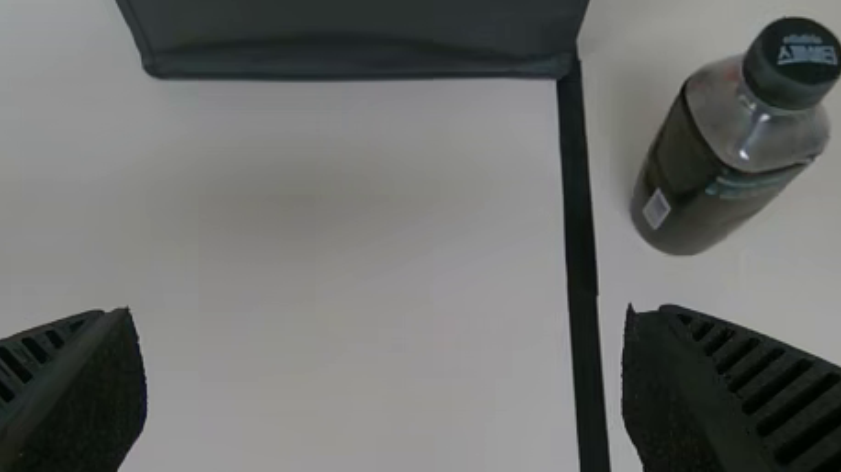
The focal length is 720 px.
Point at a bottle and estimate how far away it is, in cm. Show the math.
Position in the image: (746, 127)
Endpoints: (687, 81), (785, 185)
Apparent span = √((785 - 687)² + (185 - 81)²) = 143 px
Physical span ≈ 7.2 cm
Distance = focal length · physical span / apparent span = 720 · 7.2 / 143 = 36.3 cm
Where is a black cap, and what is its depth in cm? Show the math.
Position in the image: (794, 63)
Endpoints: (764, 99), (824, 27)
Apparent span = √((824 - 764)² + (99 - 27)²) = 94 px
Physical span ≈ 4.0 cm
Distance = focal length · physical span / apparent span = 720 · 4.0 / 94 = 30.6 cm
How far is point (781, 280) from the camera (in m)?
0.455
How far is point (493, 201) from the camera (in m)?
0.470
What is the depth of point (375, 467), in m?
0.406
